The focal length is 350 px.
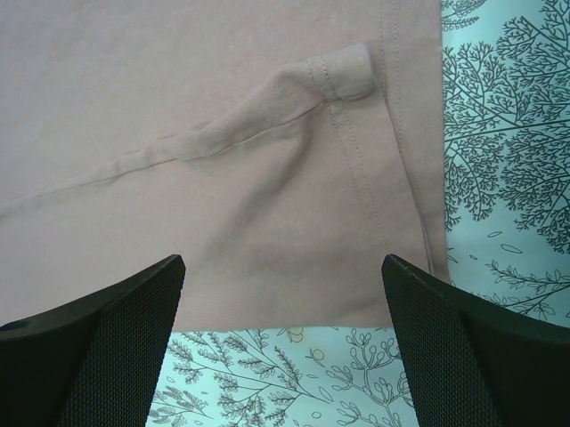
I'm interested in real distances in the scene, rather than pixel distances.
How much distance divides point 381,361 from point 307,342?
0.043m

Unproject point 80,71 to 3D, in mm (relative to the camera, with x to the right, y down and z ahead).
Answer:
(-138, -98, 233)

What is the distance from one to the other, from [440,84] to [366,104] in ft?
0.111

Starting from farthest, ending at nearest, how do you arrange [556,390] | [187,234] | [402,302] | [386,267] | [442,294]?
[187,234] > [386,267] > [402,302] > [442,294] > [556,390]

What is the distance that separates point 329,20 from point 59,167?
21.6cm

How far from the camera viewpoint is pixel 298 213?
194 mm

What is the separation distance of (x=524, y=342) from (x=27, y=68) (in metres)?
0.325

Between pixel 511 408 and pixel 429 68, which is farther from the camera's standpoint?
pixel 429 68

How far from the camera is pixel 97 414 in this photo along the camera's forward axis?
8.2 centimetres

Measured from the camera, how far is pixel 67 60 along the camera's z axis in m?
0.236

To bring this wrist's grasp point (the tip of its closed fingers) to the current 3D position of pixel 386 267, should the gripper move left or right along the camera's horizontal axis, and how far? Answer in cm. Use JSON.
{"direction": "right", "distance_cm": 4.4}

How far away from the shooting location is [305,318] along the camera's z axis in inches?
8.03

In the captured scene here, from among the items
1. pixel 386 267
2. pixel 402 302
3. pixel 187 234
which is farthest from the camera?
pixel 187 234

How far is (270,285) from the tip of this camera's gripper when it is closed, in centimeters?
6.4

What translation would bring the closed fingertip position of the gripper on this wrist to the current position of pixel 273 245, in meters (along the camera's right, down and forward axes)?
(-0.005, -0.003, 0.054)

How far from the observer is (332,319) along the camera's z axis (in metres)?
0.198

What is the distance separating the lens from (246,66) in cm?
19.0

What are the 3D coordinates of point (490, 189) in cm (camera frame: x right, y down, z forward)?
(9.3, -1.3, 15.8)

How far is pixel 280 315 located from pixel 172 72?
6.27 inches

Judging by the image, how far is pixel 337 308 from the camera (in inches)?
7.68

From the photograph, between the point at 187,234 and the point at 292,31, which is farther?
the point at 187,234

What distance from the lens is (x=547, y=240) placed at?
6.03 inches

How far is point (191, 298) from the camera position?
232 millimetres

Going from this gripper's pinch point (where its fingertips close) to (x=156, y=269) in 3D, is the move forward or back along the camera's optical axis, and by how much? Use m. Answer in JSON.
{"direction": "back", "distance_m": 0.026}

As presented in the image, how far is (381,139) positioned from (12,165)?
0.284 metres

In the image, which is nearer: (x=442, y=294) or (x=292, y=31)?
(x=442, y=294)

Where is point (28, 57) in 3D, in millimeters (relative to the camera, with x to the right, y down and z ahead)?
(-184, -115, 248)
